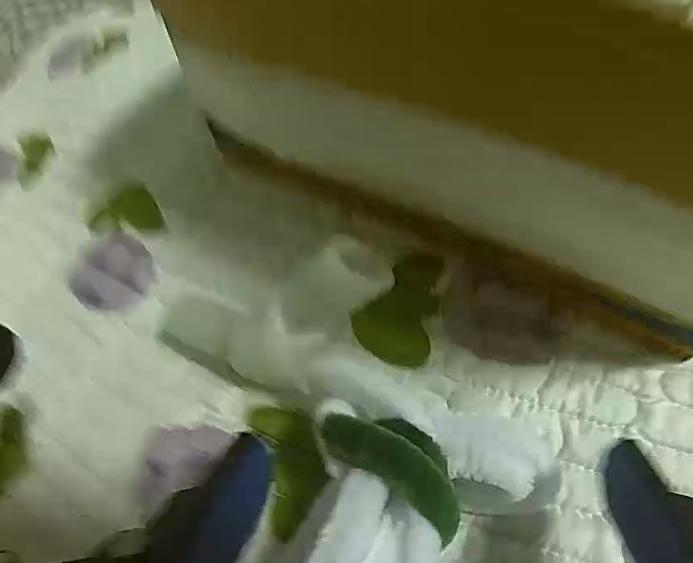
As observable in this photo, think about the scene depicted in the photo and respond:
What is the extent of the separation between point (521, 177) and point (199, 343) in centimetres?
12.2

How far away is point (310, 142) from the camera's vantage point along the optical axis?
0.163 meters

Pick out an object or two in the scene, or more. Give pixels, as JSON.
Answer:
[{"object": "green band", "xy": [401, 466]}]

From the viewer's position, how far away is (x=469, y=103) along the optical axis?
11.2cm

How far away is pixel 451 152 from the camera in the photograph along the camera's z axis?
0.128 m

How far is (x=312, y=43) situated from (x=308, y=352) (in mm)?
91

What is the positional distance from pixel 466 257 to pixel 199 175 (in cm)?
12.8

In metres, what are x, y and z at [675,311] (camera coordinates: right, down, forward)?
(0.091, 0.008, 0.123)

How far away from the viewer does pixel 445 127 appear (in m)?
0.123

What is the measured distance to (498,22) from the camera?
9.2 centimetres

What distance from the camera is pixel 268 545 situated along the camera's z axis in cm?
12.5

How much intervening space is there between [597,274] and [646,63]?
7.0cm

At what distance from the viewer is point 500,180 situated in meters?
0.126

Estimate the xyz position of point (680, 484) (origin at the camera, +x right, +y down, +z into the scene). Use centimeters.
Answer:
(9.4, 5.9, 11.7)

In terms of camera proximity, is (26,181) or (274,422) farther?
(26,181)

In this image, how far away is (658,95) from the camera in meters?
0.081

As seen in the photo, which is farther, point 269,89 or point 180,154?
point 180,154

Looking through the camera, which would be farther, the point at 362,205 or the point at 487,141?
the point at 362,205
